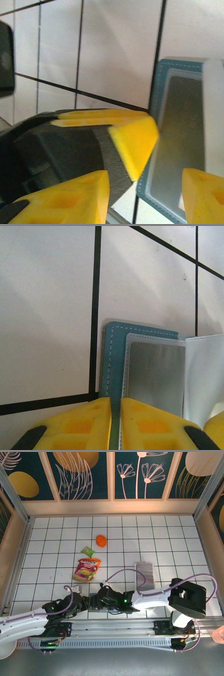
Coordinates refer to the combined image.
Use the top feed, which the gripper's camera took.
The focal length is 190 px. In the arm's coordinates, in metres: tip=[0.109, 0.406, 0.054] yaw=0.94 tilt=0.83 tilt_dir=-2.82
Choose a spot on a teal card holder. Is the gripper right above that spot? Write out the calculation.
Teal card holder: pixel (184, 116)
Where the gripper would land: (187, 160)
Error right in the picture ≈ -0.001 m
Error up in the picture ≈ 0.028 m
Picture right, in the arm's axes = (cos(yaw), sin(yaw)) = (cos(0.94), sin(0.94)) = (0.590, 0.808)
Picture up, in the arm's axes = (-sin(yaw), cos(yaw)) = (-0.808, 0.590)
Move = error right × picture right + error up × picture up = -0.001 × (0.590, 0.808) + 0.028 × (-0.808, 0.590) = (-0.023, 0.016) m
New position = tip + move = (0.109, 0.406) + (-0.023, 0.016) = (0.086, 0.422) m
Length of the move = √((-0.023)² + 0.016²) = 0.028 m
Lined up (within 0.02 m)? 0.028 ≥ 0.02, so no
